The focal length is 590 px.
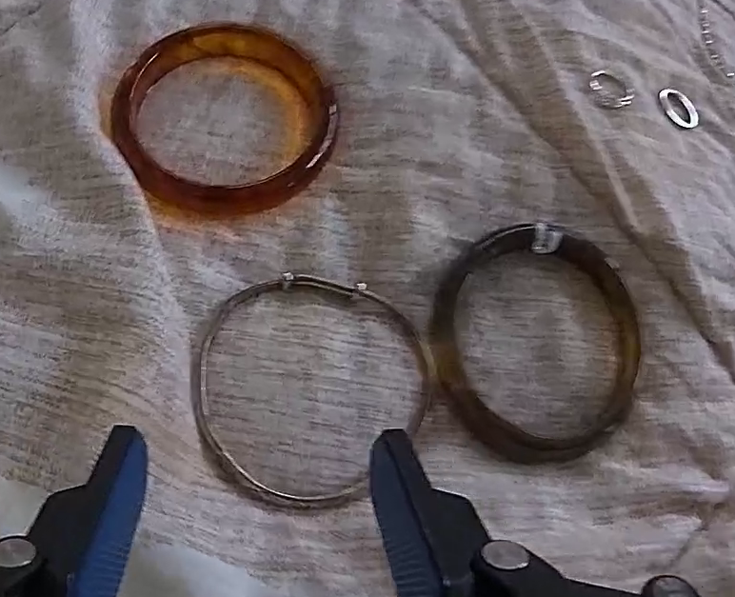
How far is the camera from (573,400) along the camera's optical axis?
17.8cm

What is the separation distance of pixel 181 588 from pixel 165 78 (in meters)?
0.166

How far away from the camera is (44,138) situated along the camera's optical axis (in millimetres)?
165

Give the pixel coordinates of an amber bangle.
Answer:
(224, 118)

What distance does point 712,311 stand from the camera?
18.9cm

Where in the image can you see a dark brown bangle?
(538, 343)

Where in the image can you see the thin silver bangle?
[314, 391]

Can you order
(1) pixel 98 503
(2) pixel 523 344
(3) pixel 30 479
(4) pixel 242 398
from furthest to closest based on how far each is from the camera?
(2) pixel 523 344 > (4) pixel 242 398 > (3) pixel 30 479 > (1) pixel 98 503

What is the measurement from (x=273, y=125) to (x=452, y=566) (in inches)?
6.12

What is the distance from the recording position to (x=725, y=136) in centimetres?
23.1

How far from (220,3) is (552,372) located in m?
0.178

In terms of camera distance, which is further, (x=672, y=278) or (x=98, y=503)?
(x=672, y=278)

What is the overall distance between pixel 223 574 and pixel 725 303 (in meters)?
0.191

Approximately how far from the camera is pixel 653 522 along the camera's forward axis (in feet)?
0.525

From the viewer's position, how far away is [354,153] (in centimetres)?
19.3

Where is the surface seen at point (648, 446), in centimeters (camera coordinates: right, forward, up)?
(9.4, 17.4, -4.7)

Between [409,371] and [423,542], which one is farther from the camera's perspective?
[409,371]

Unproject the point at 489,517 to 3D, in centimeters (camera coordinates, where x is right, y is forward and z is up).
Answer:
(3.6, 15.6, -6.1)

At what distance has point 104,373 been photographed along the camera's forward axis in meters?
0.144

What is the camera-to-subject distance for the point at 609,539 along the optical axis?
0.506 feet
